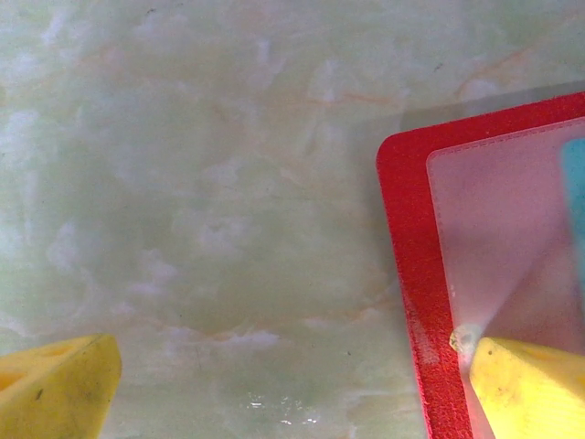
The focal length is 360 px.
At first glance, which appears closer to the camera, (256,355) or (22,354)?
(22,354)

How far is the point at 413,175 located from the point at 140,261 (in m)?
0.081

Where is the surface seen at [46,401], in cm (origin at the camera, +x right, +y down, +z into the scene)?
(-4.8, 3.5, 6.9)

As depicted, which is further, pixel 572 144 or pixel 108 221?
pixel 108 221

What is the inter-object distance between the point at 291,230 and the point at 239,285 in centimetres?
2.2

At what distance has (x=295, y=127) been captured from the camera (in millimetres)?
100

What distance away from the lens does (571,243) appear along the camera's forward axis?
86 mm

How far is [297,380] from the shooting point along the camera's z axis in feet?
0.332

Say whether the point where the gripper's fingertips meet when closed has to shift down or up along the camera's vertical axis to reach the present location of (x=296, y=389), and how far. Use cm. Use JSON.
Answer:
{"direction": "down", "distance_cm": 1.8}

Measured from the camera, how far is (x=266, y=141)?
0.101 meters

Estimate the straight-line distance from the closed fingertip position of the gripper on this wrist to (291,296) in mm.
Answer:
10

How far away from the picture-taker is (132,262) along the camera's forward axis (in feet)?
0.352

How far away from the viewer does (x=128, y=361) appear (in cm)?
10.8

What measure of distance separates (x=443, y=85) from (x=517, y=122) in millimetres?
20

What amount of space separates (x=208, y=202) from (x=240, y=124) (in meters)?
0.024

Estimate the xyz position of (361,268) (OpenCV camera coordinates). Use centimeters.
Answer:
(1.9, 1.3, 9.8)

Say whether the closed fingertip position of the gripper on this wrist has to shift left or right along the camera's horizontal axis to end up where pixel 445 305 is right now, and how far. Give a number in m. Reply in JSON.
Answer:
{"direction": "right", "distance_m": 0.038}

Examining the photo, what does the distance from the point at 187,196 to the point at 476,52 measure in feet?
0.288

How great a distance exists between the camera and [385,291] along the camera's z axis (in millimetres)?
98

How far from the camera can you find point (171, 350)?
106 mm

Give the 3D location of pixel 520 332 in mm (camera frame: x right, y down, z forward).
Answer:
(58, 29, 90)

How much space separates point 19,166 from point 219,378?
90mm

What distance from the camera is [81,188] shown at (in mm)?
109

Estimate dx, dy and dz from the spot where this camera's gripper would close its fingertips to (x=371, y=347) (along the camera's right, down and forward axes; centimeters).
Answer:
(2.1, 0.5, 0.3)

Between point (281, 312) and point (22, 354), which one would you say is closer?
point (22, 354)
